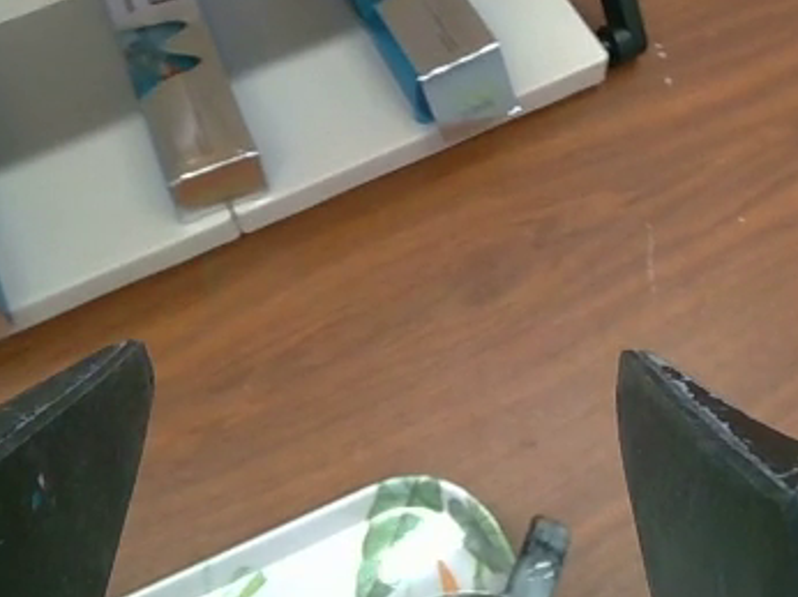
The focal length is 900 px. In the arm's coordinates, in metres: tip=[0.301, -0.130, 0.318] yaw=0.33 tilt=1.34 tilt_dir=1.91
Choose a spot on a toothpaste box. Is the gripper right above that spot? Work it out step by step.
Toothpaste box: at (439, 47)
Going straight down, the gripper lands at: (423, 581)
Gap right in the image ≈ 0.009 m
Gap up in the image ≈ 0.253 m
Image right, in the arm's axes = (cos(yaw), sin(yaw)) = (cos(0.33), sin(0.33)) = (0.946, 0.324)
Image up, in the arm's axes = (-sin(yaw), cos(yaw)) = (-0.324, 0.946)
Move = gap right * image right + gap up * image up = 0.009 * (0.946, 0.324) + 0.253 * (-0.324, 0.946) = (-0.073, 0.242) m
Goal = tip + move = (0.301, -0.130) + (-0.073, 0.242) = (0.228, 0.112) m
Length of the move = sqrt((-0.073)^2 + 0.242^2) = 0.253 m
Lined up (within 0.02 m)? 0.253 >= 0.02, so no
